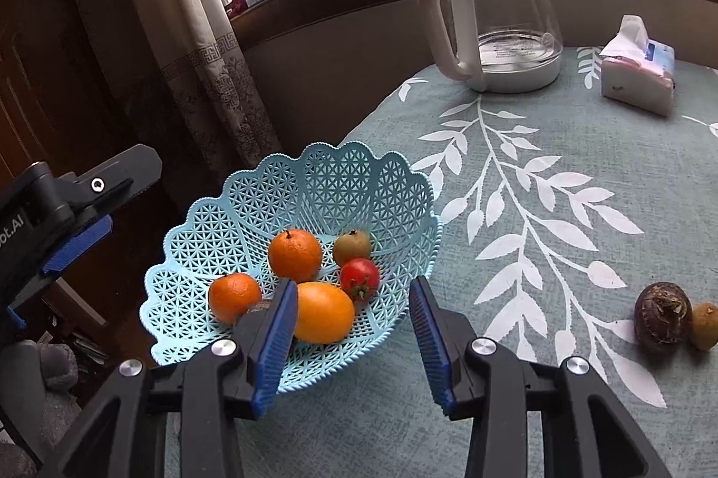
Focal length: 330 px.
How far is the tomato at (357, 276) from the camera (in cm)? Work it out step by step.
True size ≈ 2.6 cm
Edges: (345, 264), (374, 293)
Apparent size = √((374 − 345)² + (293 − 264)²) = 41 px
Distance from the camera = focal length × true size ÷ apparent size = 330 × 2.6 ÷ 41 = 20.9 cm
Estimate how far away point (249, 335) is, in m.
0.085
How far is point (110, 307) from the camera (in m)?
1.339
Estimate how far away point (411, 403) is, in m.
0.150
